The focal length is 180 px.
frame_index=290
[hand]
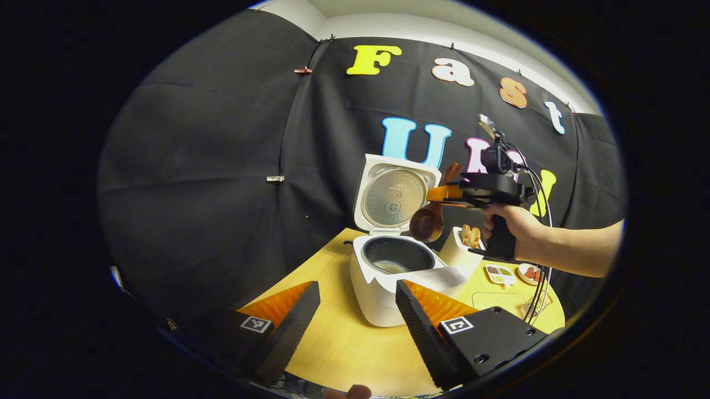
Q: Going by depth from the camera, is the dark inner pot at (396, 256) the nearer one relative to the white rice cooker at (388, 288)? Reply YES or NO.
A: NO
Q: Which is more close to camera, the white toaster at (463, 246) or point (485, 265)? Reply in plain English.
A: The white toaster at (463, 246) is in front.
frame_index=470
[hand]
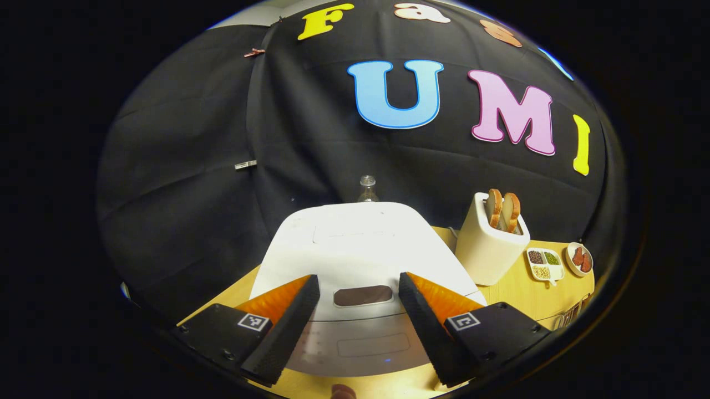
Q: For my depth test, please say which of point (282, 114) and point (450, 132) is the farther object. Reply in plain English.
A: My answer is point (282, 114).
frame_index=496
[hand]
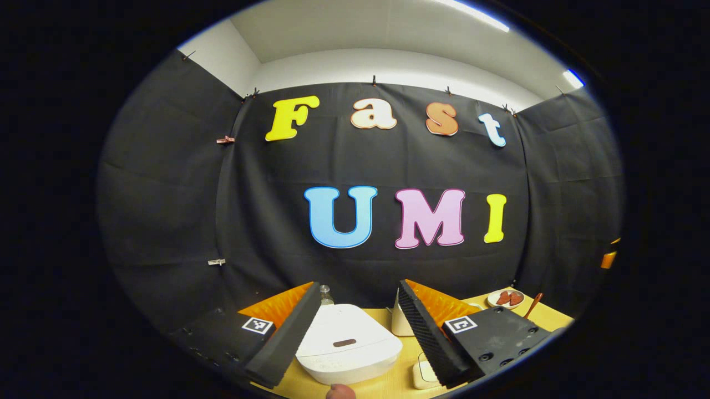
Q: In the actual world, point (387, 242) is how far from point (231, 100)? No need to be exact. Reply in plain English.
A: I get 131 cm.
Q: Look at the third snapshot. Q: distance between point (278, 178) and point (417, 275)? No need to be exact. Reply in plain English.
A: Looks like 85 cm.
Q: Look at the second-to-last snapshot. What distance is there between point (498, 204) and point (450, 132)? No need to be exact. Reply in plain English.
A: It comes to 31 cm.
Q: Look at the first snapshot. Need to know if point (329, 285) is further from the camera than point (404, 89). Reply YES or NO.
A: NO
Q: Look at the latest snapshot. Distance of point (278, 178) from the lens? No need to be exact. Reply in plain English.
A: It's 79 cm away.
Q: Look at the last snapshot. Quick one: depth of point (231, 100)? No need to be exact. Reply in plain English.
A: Estimated at 71 cm.
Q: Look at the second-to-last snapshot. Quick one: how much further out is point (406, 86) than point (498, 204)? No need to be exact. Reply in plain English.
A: Point (406, 86) is farther by 16 cm.
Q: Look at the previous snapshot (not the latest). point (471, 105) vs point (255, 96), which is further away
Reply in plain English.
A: Point (255, 96) is more distant.
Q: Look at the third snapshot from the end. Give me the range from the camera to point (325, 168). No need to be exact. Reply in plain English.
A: Approximately 87 cm.
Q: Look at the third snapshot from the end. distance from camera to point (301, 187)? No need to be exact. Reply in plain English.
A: That's 91 cm.
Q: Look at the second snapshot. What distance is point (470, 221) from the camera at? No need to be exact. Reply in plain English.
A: It's roughly 34 cm from the lens.
